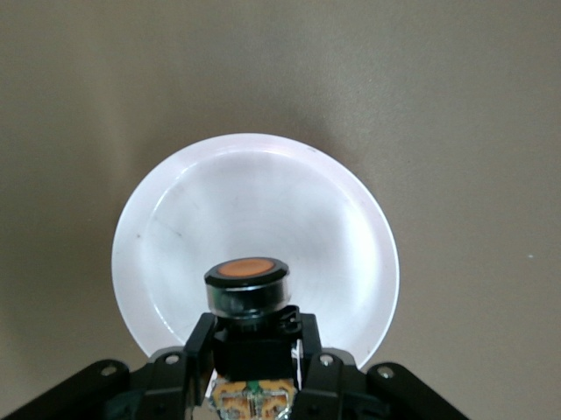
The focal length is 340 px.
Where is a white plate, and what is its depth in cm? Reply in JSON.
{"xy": [234, 196], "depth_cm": 22.1}
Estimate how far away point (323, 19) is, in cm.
20.3
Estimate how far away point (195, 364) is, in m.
0.122
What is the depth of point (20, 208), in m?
0.239
